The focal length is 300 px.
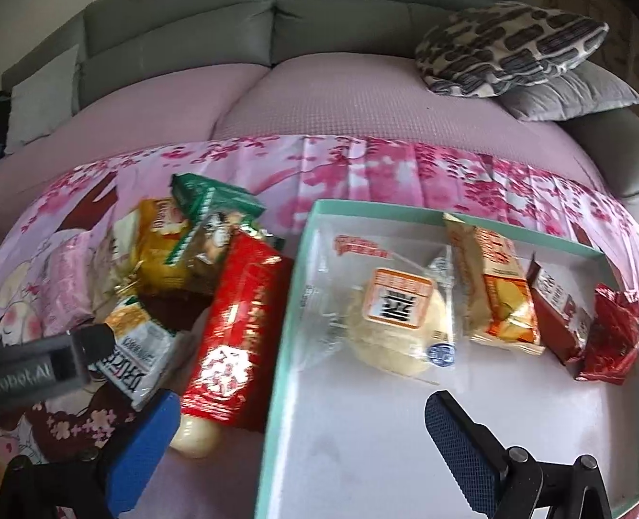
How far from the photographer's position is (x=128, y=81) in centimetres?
71.8

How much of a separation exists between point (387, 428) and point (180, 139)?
1.583 ft

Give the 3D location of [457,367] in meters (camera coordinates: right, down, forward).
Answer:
(0.087, 0.064, 0.160)

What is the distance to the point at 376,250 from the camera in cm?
14.8

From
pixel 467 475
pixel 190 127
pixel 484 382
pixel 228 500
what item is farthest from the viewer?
pixel 190 127

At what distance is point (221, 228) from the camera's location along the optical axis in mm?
181

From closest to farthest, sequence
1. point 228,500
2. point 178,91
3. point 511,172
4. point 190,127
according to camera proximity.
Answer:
point 228,500, point 511,172, point 190,127, point 178,91

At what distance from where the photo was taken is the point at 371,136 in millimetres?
357

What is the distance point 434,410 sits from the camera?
9.1 centimetres

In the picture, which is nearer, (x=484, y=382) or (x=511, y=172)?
(x=484, y=382)

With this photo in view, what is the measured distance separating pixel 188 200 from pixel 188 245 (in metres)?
0.040

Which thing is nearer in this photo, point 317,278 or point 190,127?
point 317,278

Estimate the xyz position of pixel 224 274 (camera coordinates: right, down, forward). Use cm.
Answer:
(-5.4, 0.8, 16.2)

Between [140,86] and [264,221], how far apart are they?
83.2 cm

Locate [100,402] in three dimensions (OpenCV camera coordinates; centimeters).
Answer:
(-15.4, 9.4, 14.5)

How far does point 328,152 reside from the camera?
0.316 metres

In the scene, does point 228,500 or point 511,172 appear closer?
point 228,500

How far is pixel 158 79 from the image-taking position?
0.683 meters

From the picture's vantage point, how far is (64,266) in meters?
0.177

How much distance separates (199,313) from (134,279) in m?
0.054

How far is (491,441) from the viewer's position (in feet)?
0.211

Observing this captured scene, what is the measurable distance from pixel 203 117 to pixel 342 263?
47.3 cm

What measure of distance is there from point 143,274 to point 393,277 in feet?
0.519
